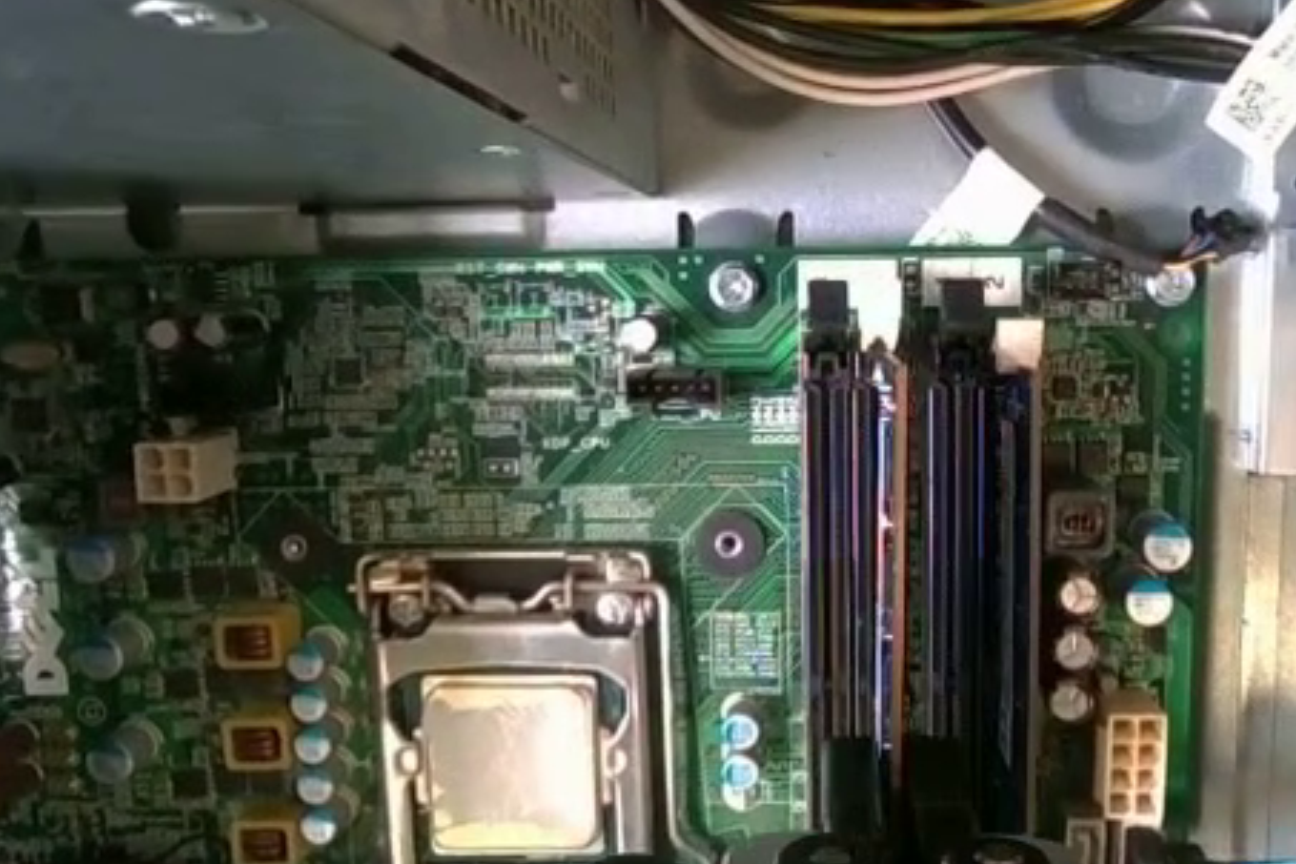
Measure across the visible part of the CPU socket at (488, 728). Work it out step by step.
Actual size ≈ 4.8 cm
Endpoints: (381, 741), (656, 709)
Size in the image = √((656 − 381)² + (741 − 709)²) = 277 px
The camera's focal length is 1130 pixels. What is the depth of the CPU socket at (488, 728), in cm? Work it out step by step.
Depth = focal length × actual size / size in the image = 1130 × 4.8 / 277 = 19.6 cm
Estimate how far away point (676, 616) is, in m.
0.19
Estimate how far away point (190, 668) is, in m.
0.20
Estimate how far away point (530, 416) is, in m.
0.19
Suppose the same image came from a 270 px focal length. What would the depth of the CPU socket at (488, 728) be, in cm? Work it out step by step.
Depth = focal length × actual size / size in the image = 270 × 4.8 / 277 = 4.7 cm
